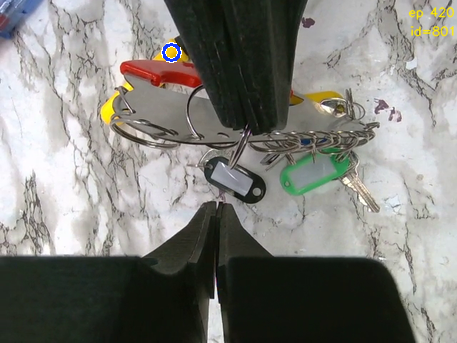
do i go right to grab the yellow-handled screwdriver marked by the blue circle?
No.

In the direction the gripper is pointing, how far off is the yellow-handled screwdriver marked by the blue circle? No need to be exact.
Approximately 12 centimeters.

